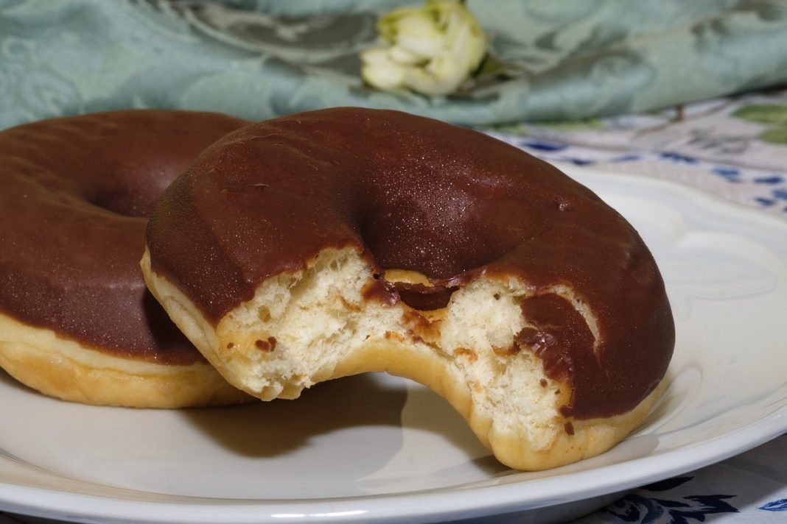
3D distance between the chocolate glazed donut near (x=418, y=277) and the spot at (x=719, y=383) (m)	0.058
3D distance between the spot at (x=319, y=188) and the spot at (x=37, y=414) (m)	0.069
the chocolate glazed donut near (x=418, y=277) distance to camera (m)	0.275
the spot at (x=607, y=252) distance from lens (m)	0.258
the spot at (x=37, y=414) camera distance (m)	0.274
